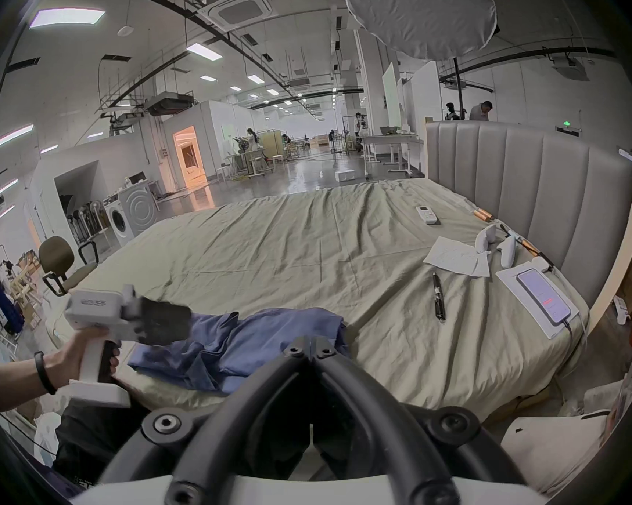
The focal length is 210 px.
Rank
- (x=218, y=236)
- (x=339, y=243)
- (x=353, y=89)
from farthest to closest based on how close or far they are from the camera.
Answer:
(x=353, y=89) → (x=218, y=236) → (x=339, y=243)

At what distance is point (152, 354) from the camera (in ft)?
0.867

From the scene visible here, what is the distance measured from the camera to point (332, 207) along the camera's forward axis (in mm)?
869

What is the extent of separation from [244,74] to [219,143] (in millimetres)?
2861

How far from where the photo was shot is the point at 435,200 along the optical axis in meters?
0.783

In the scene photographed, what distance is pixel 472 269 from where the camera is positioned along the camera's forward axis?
0.399 metres

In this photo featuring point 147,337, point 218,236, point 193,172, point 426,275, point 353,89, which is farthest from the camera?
point 193,172

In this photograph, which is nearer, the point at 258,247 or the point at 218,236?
the point at 258,247

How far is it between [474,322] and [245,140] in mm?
7303

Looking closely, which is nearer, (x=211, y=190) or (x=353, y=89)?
(x=211, y=190)

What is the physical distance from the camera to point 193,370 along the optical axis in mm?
264

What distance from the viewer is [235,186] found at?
4.826 metres

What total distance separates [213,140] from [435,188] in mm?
7451

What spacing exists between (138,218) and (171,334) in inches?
113.33

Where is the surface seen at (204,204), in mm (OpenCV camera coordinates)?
(-2338, -1006, 3884)

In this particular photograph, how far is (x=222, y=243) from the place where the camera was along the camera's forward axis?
0.719m

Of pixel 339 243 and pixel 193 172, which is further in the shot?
pixel 193 172

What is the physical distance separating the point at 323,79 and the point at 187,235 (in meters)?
8.343

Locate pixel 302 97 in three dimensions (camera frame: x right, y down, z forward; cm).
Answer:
(-45.5, -564.2, 621.4)

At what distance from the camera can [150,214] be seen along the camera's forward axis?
230.1 centimetres

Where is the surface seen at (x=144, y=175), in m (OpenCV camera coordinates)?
(-6.259, -2.789, 5.593)

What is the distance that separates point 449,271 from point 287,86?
863.3 centimetres

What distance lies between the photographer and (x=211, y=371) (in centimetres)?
28.3
